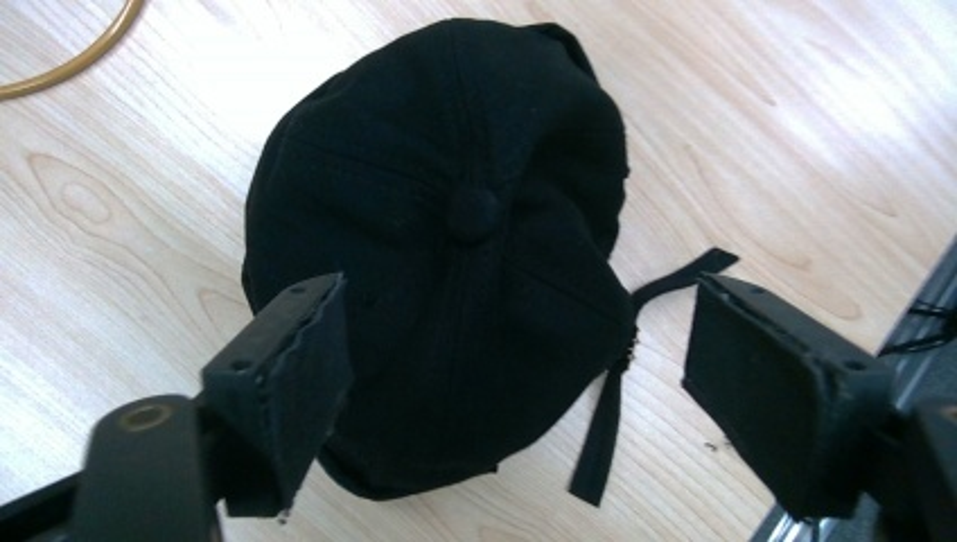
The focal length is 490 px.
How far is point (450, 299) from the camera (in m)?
0.159
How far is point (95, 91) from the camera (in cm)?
23.0
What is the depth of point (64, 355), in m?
0.220
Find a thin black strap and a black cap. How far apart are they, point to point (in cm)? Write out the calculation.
Thin black strap: at (592, 468), depth ≈ 25.3 cm
Black cap: at (436, 188), depth ≈ 15.6 cm
Gap in the image plane ≈ 14.7 cm
Depth gap = 25.3 - 15.6 = 9.7 cm
Distance = √(gap in the image plane² + depth gap²) = √(14.7² + 9.7²) = 17.6 cm
